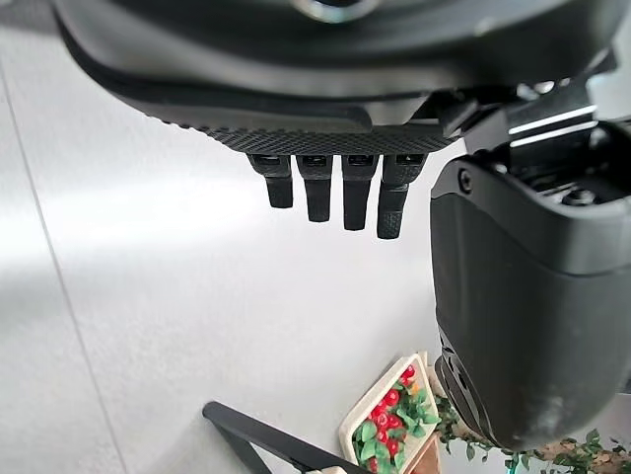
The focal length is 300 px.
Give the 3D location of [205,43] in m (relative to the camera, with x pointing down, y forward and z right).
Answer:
(-0.033, 0.049, -0.020)

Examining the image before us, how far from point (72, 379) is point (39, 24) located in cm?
54.1

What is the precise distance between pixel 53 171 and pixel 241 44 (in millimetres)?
578

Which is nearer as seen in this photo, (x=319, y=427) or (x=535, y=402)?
(x=535, y=402)

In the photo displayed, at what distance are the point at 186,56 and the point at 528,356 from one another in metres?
0.10

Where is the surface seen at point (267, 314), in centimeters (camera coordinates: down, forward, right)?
(16.5, 73.7, -15.3)

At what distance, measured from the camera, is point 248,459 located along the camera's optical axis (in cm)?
64.4

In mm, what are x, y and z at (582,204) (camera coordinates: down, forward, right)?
(-9, 61, 51)

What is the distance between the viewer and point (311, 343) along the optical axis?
2.767 ft

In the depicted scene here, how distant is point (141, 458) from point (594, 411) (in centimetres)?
67.8

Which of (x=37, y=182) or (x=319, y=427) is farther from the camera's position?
(x=319, y=427)

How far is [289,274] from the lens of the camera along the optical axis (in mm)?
798

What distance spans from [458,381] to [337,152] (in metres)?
0.09

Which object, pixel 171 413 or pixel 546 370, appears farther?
pixel 171 413

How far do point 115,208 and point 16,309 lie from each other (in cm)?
19.7

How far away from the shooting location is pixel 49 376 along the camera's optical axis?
441mm

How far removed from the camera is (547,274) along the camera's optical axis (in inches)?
2.53

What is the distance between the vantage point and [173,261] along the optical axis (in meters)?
0.58

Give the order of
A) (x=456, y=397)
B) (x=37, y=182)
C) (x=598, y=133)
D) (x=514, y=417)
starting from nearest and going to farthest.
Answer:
(x=598, y=133) < (x=514, y=417) < (x=456, y=397) < (x=37, y=182)

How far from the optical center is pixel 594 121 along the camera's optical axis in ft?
0.20

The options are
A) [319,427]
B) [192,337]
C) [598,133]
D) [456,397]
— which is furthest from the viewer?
[319,427]

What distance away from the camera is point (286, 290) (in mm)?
785

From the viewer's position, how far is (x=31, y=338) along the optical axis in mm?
429
